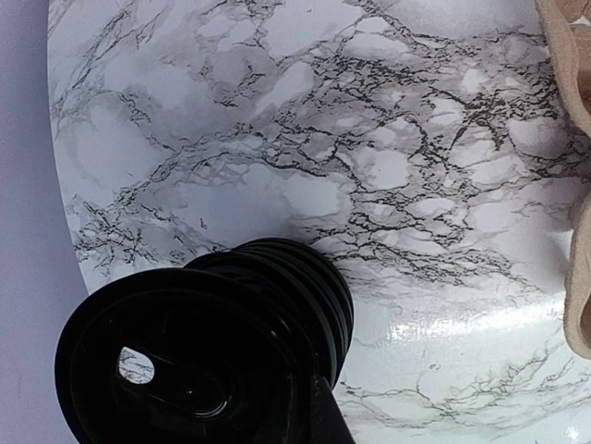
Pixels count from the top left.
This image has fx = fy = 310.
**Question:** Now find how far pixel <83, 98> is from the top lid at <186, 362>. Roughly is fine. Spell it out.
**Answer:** twenty-five centimetres

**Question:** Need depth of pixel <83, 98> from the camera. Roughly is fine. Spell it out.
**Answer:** twenty-one centimetres

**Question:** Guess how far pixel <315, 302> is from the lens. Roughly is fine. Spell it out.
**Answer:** twelve centimetres

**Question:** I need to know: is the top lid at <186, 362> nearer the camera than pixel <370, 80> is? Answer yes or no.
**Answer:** yes

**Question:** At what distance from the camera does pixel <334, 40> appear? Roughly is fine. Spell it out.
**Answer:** fifteen centimetres

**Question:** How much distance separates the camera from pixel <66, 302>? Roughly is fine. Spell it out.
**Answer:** twenty-six centimetres

